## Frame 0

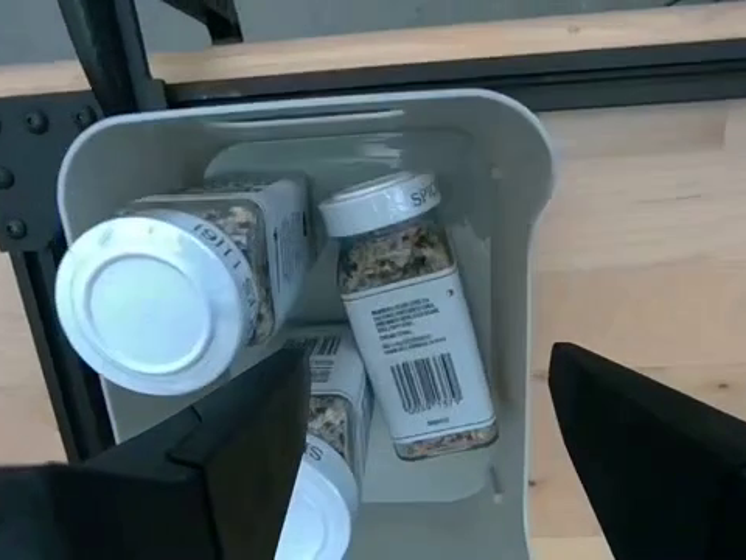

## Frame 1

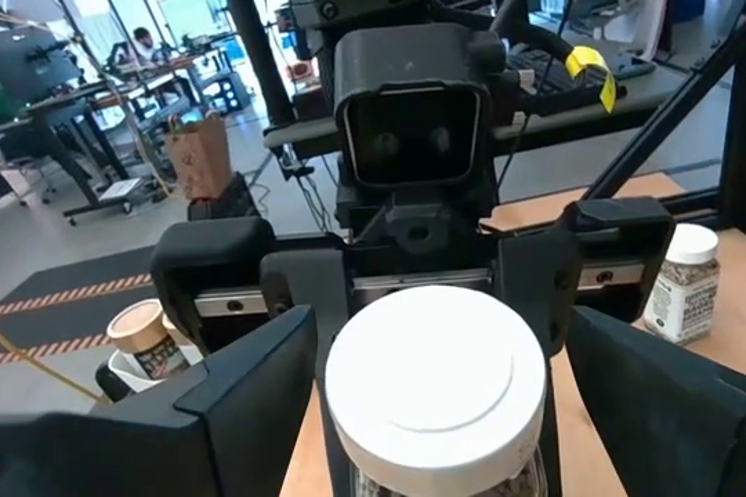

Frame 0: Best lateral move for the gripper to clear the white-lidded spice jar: right.
